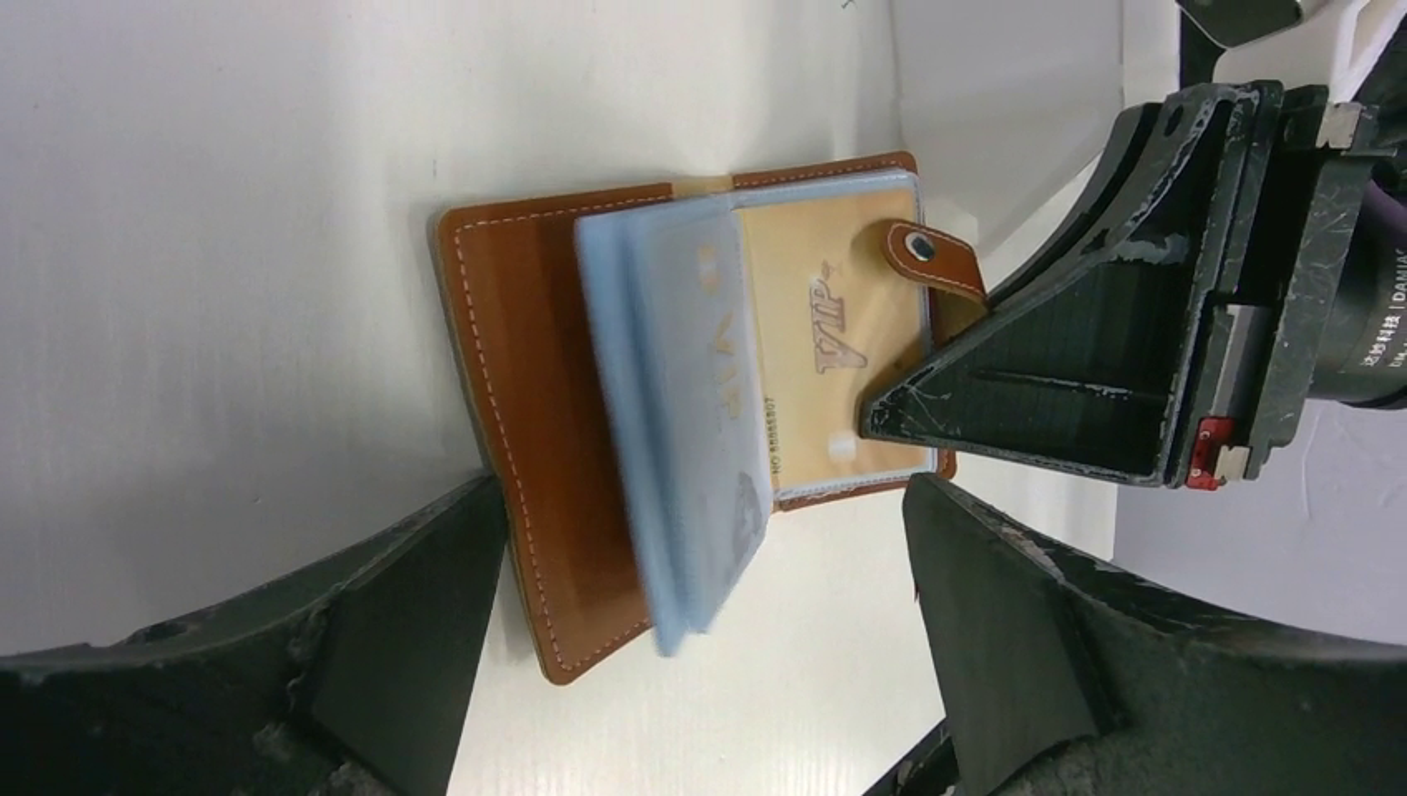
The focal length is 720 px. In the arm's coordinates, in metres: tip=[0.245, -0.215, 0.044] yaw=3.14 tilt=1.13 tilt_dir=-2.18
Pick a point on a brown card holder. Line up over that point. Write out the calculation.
Brown card holder: at (510, 281)
Spot straight below the gripper: (677, 485)
Gap right in the image: about -0.028 m
Gap up in the image: about 0.043 m
Image right, in the arm's axes = (cos(yaw), sin(yaw)) = (cos(3.14), sin(3.14)) = (-1.000, 0.002)
Image up, in the arm's axes = (-sin(yaw), cos(yaw)) = (-0.002, -1.000)
Move = gap right * image right + gap up * image up = -0.028 * (-1.000, 0.002) + 0.043 * (-0.002, -1.000) = (0.028, -0.043) m
Target = tip + move = (0.245, -0.215) + (0.028, -0.043) = (0.273, -0.258) m
Distance to move = sqrt(0.028^2 + (-0.043)^2) = 0.051 m
Lined up to begin with (within 0.02 m)? 0.051 >= 0.02, so no
